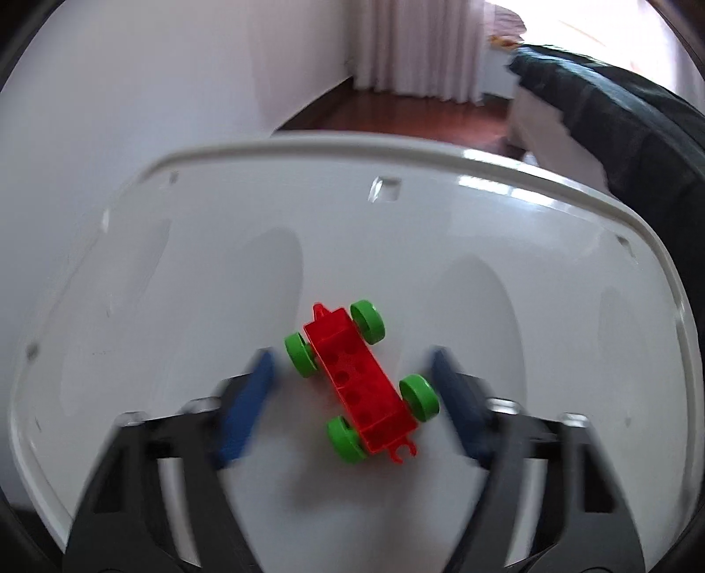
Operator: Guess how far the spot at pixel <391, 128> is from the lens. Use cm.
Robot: Estimated at 110.0 centimeters.
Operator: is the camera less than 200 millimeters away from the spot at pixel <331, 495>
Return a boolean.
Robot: True
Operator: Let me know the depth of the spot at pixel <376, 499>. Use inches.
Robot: Its depth is about 3.2 inches.
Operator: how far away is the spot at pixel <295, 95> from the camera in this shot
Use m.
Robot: It's about 0.939 meters away.
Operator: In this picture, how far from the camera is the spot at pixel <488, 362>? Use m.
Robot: The camera is 0.110 meters from the spot at pixel <488, 362>.
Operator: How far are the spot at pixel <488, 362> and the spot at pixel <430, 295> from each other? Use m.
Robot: Estimated: 0.044 meters.
